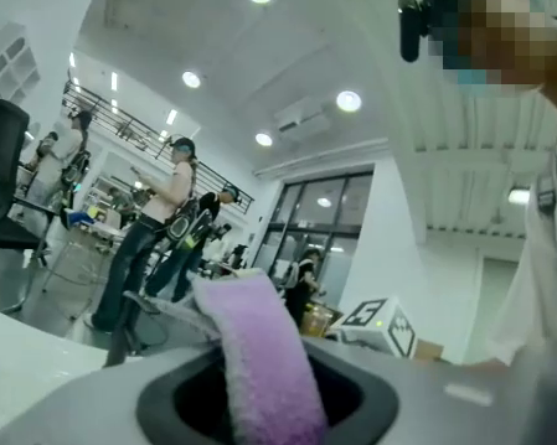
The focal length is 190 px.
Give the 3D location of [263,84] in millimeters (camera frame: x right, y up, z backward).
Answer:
(-353, 4002, -4855)

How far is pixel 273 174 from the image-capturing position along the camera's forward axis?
24.244 feet

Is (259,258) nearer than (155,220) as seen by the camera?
No

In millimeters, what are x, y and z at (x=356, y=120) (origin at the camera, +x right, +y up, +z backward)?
(2167, 2825, -4792)

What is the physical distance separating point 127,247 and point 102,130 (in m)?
5.129

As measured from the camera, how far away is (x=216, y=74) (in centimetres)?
474.3

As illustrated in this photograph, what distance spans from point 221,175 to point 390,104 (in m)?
6.187

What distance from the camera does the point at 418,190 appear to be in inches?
83.25

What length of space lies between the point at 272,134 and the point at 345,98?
313.7cm

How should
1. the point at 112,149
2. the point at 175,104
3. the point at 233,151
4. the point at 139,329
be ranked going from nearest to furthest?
the point at 139,329
the point at 112,149
the point at 175,104
the point at 233,151

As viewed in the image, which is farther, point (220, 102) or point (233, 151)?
point (233, 151)

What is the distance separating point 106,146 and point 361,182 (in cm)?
713.3

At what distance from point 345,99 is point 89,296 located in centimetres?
557.0

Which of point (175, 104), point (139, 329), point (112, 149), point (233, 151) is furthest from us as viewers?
point (233, 151)

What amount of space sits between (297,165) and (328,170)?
1258mm

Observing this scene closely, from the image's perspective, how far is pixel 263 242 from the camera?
6.636 metres

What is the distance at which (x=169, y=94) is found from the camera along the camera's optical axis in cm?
506.3

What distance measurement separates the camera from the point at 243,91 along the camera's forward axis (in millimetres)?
5168

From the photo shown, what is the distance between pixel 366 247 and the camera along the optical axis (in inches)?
151.70

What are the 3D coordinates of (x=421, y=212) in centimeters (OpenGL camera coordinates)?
(210.8, 19.0, -246.6)

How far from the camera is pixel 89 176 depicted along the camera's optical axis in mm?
3467

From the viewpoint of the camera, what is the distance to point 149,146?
4.920 meters

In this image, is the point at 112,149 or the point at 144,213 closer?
the point at 144,213
